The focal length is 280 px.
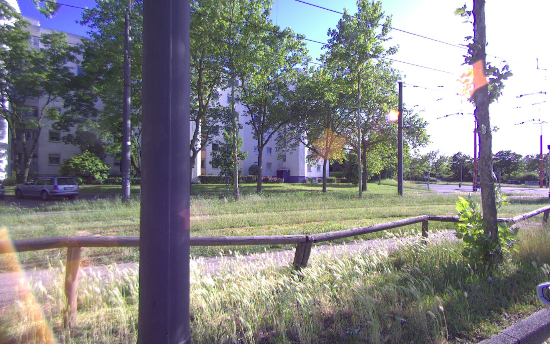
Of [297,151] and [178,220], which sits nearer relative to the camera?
[178,220]

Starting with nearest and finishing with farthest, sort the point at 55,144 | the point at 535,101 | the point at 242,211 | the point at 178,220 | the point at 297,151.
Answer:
the point at 178,220
the point at 242,211
the point at 535,101
the point at 55,144
the point at 297,151

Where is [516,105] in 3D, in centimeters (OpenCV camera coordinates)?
(1628, -449, 1916)

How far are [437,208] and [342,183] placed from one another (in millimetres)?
34870

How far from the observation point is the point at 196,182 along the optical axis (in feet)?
117

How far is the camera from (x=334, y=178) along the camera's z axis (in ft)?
184

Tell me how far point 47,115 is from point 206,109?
18.9m

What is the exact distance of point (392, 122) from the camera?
28914 millimetres

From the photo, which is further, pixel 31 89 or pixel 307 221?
pixel 31 89

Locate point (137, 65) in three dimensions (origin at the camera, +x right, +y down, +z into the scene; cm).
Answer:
(-90, -68, 183)

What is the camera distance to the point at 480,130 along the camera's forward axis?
4.26m

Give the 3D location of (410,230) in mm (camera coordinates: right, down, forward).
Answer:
(3525, 1422, 7464)

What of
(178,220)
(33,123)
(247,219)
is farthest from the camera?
(33,123)

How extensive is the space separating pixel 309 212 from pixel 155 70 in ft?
27.8

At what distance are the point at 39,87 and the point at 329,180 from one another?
44.7 m

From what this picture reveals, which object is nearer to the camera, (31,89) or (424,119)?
(31,89)

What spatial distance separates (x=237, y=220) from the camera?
329 inches

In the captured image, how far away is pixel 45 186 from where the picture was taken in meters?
17.4

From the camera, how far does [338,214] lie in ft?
32.9

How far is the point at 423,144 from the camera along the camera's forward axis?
3319cm

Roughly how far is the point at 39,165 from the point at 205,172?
19.5 m

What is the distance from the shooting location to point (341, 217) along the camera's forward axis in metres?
9.20

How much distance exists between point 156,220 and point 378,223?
235 inches
